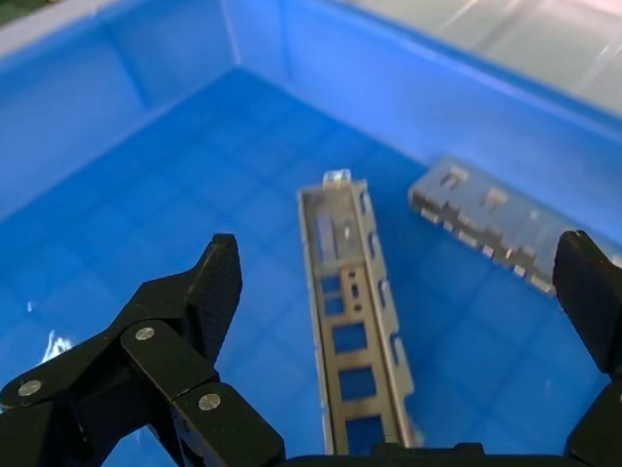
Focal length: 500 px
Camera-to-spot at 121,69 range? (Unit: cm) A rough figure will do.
30 cm

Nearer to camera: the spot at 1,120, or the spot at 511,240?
The spot at 511,240

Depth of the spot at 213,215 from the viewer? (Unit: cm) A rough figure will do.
28 cm

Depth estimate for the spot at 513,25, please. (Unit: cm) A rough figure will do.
36 cm

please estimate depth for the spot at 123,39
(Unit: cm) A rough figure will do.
29 cm

